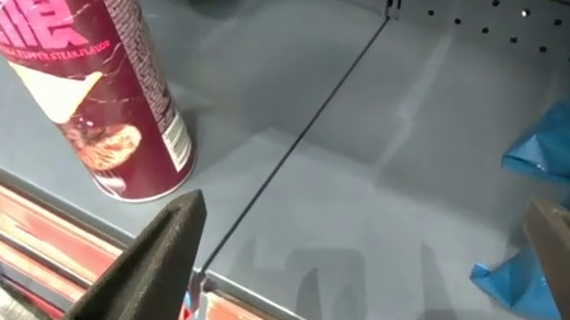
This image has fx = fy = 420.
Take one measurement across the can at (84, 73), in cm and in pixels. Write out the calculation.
Physical span ~ 6.5 cm
Edges: (41, 106), (147, 27)
Span in the image = sqrt((147 - 41)**2 + (106 - 27)**2) = 132 px
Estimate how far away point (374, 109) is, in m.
0.337
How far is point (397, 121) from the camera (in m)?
0.331
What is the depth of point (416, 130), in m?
0.326
